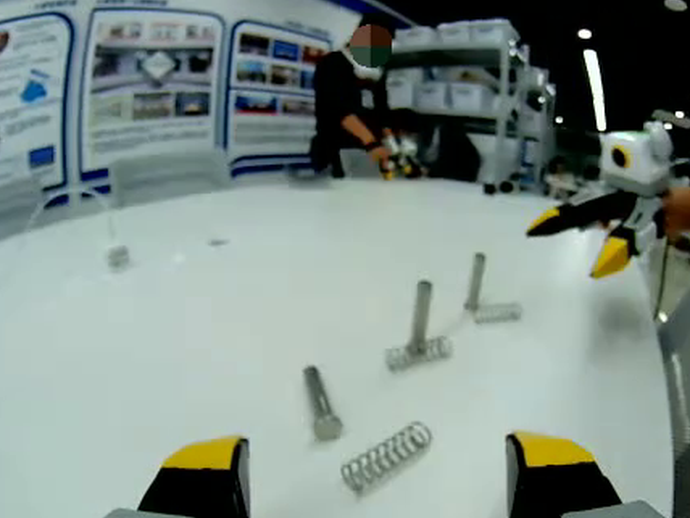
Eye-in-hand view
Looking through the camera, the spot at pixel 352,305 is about 33 centimetres away.
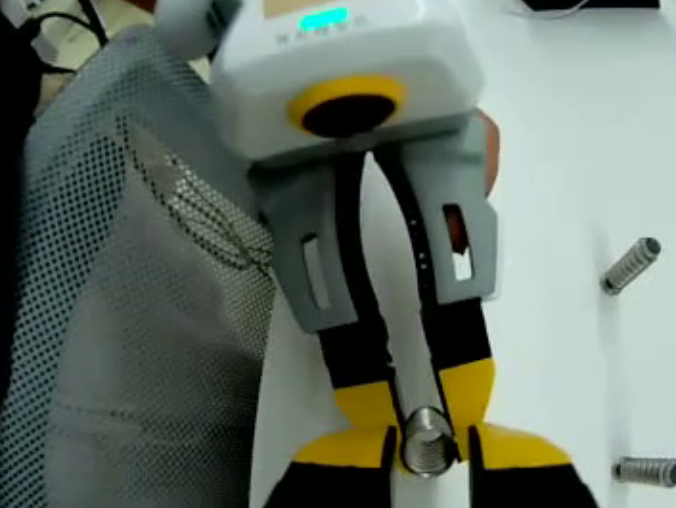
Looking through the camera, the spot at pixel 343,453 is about 9 centimetres away.
